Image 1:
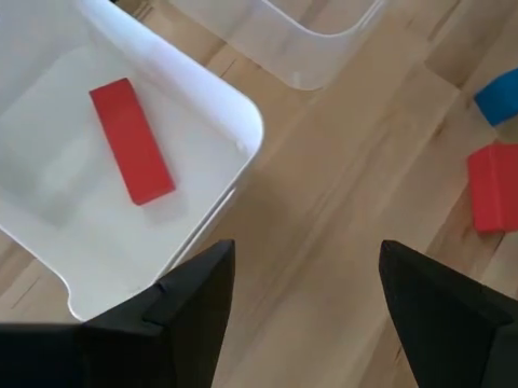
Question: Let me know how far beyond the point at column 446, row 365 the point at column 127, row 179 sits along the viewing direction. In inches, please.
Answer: 7.0 inches.

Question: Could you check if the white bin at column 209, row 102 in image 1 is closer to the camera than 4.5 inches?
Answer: No.

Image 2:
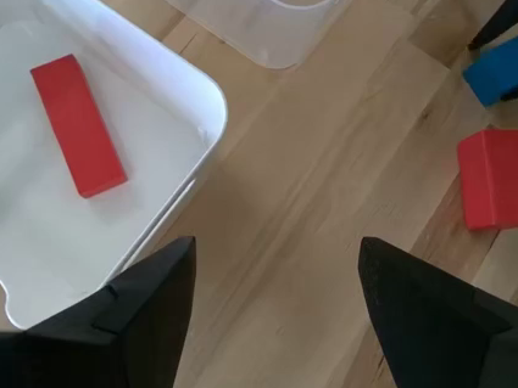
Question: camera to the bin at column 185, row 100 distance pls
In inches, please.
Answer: 8.9 inches.

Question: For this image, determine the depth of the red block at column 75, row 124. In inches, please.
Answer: 9.6 inches.

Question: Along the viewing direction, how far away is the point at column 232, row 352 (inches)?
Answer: 9.6 inches.

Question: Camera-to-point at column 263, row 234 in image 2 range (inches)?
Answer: 10.2 inches.

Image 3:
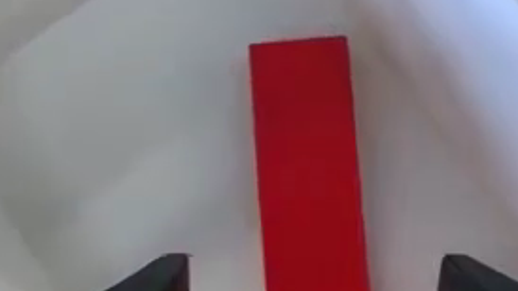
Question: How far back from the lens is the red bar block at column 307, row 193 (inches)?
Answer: 6.8 inches.

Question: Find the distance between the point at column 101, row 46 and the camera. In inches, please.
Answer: 7.9 inches.

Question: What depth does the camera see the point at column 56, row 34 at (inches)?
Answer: 8.0 inches.

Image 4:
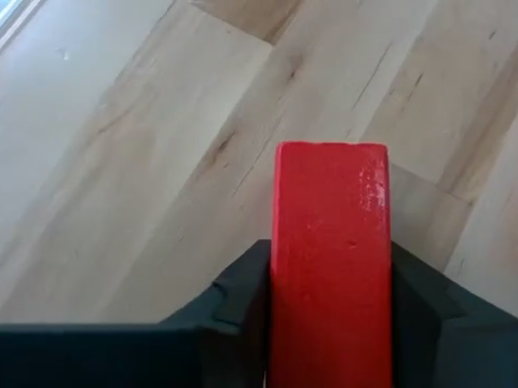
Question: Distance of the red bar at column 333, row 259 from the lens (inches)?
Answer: 3.3 inches.

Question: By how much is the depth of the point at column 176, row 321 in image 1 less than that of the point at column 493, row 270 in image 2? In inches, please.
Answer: 8.0 inches.

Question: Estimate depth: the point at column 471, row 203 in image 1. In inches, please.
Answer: 10.1 inches.

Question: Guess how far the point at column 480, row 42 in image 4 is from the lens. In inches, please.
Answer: 4.8 inches.

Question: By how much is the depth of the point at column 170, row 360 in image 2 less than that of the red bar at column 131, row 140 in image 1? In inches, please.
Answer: 6.7 inches.

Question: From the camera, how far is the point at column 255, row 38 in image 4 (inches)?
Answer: 5.1 inches.

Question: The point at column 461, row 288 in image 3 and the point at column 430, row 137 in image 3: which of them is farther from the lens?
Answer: The point at column 430, row 137 in image 3.

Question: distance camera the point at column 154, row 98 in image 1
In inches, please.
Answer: 10.8 inches.

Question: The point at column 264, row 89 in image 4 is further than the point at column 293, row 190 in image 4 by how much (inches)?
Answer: 1.5 inches.

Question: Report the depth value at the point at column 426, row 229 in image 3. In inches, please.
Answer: 7.1 inches.

